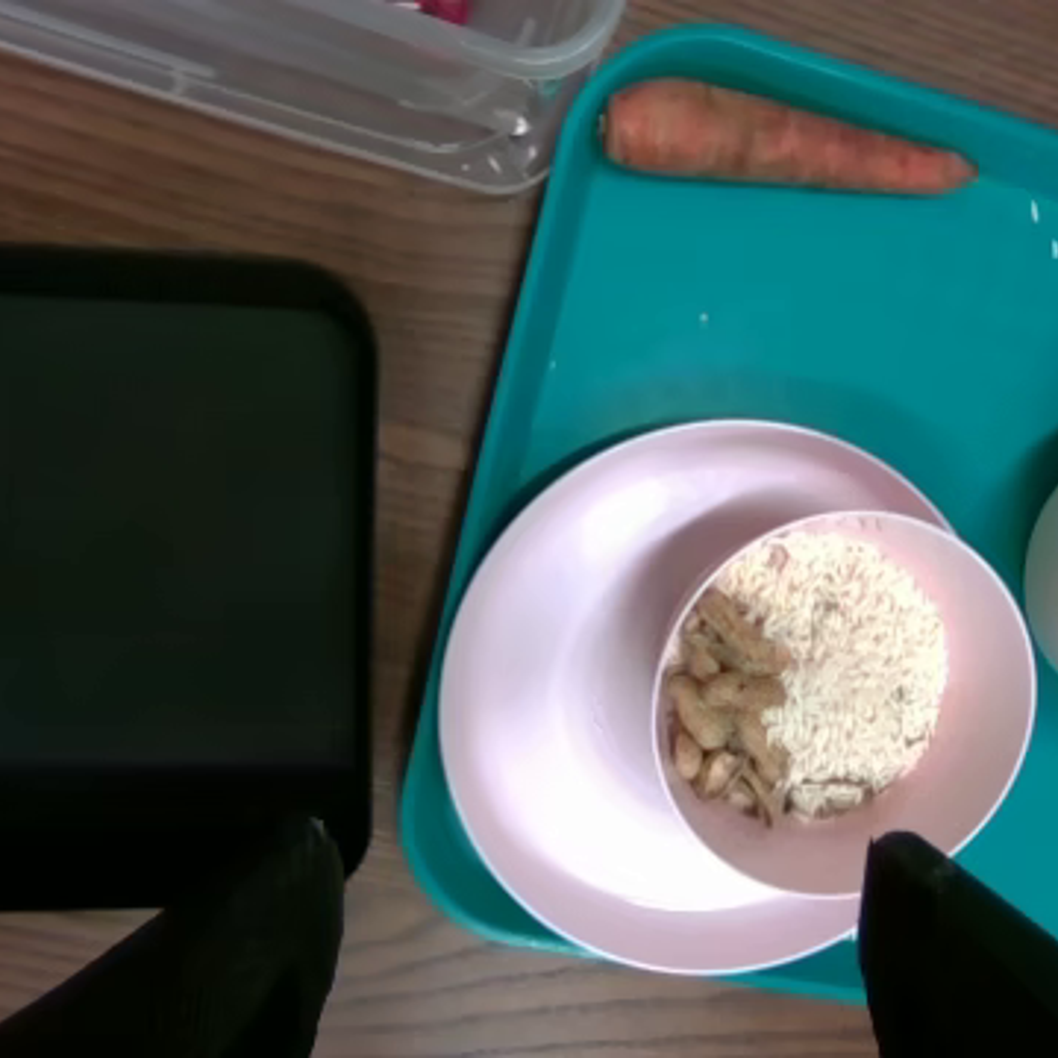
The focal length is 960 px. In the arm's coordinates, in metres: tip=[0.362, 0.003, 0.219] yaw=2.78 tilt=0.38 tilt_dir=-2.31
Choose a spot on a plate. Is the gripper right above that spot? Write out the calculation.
Plate: pixel (592, 568)
Going straight down, the gripper lands at: (506, 572)
Error right in the image ≈ 0.028 m
Error up in the image ≈ 0.000 m
Image right, in the arm's axes = (cos(yaw), sin(yaw)) = (cos(2.78), sin(2.78)) = (-0.935, 0.354)
Image up, in the arm's axes = (-sin(yaw), cos(yaw)) = (-0.354, -0.935)
Move = error right × image right + error up × image up = 0.028 × (-0.935, 0.354) + 0.000 × (-0.354, -0.935) = (-0.026, 0.010) m
New position = tip + move = (0.362, 0.003) + (-0.026, 0.010) = (0.336, 0.013) m
Length of the move = √((-0.026)² + 0.010²) = 0.028 m
Lined up (within 0.02 m)? 0.028 ≥ 0.02, so no
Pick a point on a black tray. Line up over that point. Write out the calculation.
Black tray: pixel (19, 451)
Going straight down, the gripper lands at: (506, 572)
Error right in the image ≈ -0.148 m
Error up in the image ≈ 0.037 m
Image right, in the arm's axes = (cos(yaw), sin(yaw)) = (cos(2.78), sin(2.78)) = (-0.935, 0.354)
Image up, in the arm's axes = (-sin(yaw), cos(yaw)) = (-0.354, -0.935)
Move = error right × image right + error up × image up = -0.148 × (-0.935, 0.354) + 0.037 × (-0.354, -0.935) = (0.125, -0.087) m
New position = tip + move = (0.362, 0.003) + (0.125, -0.087) = (0.487, -0.084) m
Length of the move = √(0.125² + (-0.087)²) = 0.152 m
Lined up before moving (within 0.02 m)? 0.152 ≥ 0.02, so no
